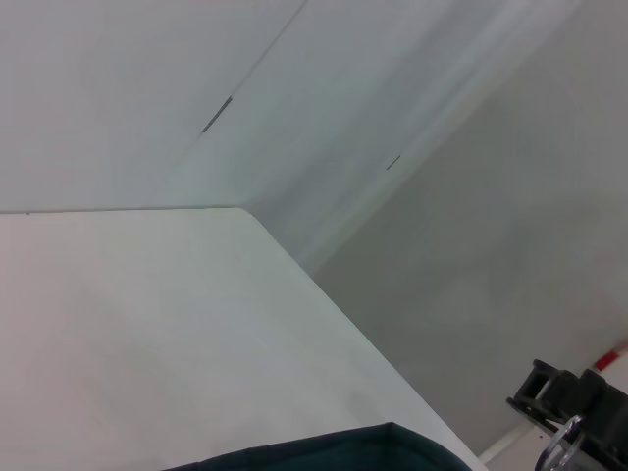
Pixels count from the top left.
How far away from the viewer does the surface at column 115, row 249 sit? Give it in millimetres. about 517 millimetres
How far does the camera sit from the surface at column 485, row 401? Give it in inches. about 63.6 inches
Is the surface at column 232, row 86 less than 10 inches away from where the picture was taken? no
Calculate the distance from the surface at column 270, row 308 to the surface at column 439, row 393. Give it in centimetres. about 112.5 centimetres
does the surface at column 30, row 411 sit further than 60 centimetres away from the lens no
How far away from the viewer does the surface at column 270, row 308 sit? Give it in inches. about 25.5 inches
